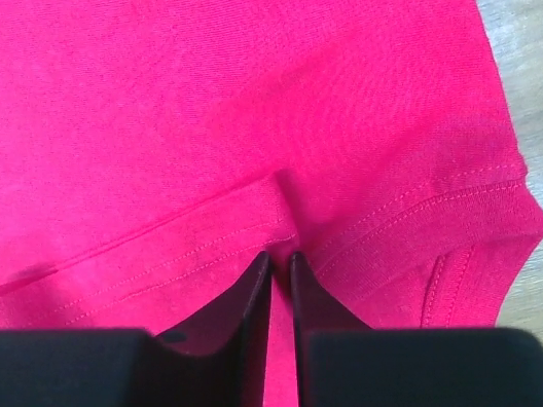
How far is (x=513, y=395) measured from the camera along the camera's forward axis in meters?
0.029

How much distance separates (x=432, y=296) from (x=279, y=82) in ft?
0.311

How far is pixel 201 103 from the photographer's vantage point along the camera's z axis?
0.145 metres

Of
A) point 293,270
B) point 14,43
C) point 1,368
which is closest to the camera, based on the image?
point 1,368

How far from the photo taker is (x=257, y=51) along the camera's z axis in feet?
0.443

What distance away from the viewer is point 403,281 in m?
0.146

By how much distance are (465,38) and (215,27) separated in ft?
0.266

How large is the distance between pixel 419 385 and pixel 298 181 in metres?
0.118

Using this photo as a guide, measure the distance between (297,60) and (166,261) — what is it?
92 mm

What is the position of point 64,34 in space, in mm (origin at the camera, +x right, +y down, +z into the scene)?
(-75, -61, 150)

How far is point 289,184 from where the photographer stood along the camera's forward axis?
0.147m

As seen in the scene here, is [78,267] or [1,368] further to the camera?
[78,267]

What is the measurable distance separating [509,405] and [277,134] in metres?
0.123

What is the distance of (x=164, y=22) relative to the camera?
14.0 centimetres

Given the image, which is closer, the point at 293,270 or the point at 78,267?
the point at 293,270

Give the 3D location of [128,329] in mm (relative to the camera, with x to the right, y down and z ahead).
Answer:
(-13, 11, 36)

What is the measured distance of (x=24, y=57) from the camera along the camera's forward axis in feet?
0.511

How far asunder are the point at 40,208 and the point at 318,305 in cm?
13.4

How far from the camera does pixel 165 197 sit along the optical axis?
15.8cm

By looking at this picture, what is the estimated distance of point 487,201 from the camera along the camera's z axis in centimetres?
13.2

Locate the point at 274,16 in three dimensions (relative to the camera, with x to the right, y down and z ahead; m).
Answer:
(0.001, -0.061, 0.131)

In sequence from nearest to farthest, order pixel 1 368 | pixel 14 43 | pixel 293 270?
pixel 1 368
pixel 293 270
pixel 14 43

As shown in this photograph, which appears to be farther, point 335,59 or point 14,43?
point 14,43
